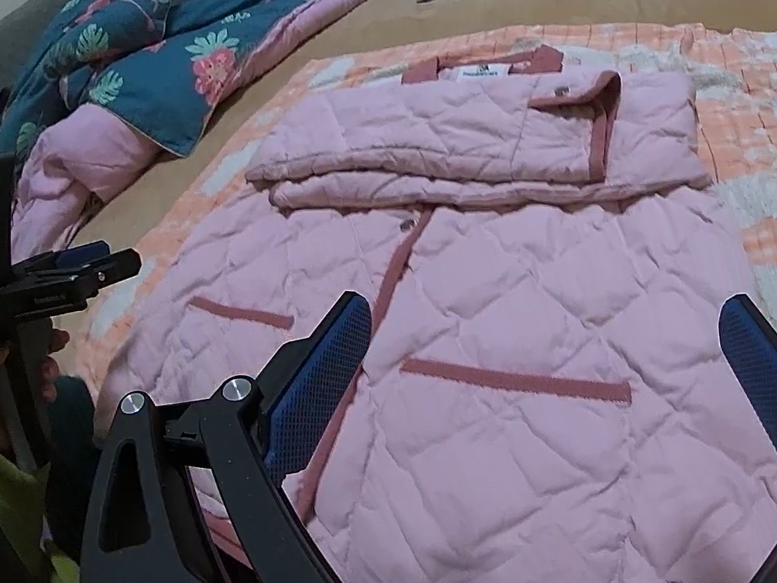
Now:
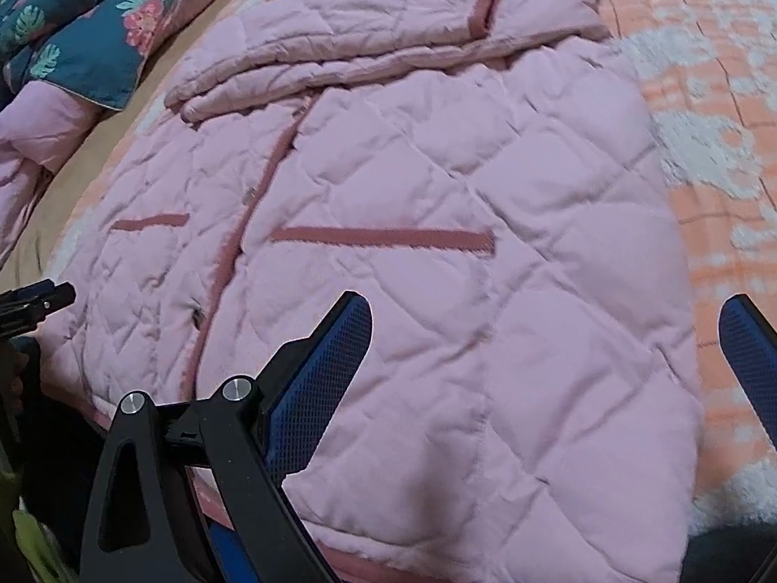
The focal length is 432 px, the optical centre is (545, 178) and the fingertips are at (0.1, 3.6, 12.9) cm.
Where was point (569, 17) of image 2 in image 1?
[680, 167]
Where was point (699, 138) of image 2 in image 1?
out of view
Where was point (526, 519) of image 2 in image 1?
out of view
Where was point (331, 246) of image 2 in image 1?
[474, 386]
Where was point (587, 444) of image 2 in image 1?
[710, 554]
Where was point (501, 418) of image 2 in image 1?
[641, 538]
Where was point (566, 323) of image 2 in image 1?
[694, 463]
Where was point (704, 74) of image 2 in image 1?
out of view
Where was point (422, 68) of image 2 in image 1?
[539, 202]
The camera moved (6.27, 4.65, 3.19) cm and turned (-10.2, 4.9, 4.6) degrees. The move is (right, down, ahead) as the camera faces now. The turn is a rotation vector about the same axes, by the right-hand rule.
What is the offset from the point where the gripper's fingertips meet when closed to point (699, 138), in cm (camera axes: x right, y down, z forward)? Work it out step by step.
Match in image 1: out of view, so can't triangulate
Depth ≈ 27.6 cm
Right of the camera ≈ 10.3 cm
Down from the camera ≈ -2.7 cm
From the fingertips = (right, down, depth) − fingertips = (10.3, -2.7, 27.6) − (0.1, 3.6, 12.9) = (10.2, -6.3, 14.7) cm
If I closed now, would that point be between the fingertips? no
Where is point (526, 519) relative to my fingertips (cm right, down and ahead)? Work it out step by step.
Match in image 1: out of view, so can't triangulate
Depth ≈ 12.1 cm
Right of the camera ≈ -0.7 cm
Down from the camera ≈ 12.4 cm
From the fingertips = (right, down, depth) − fingertips = (-0.7, 12.4, 12.1) − (0.1, 3.6, 12.9) = (-0.8, 8.8, -0.8) cm
If I closed now, would that point be between the fingertips? no
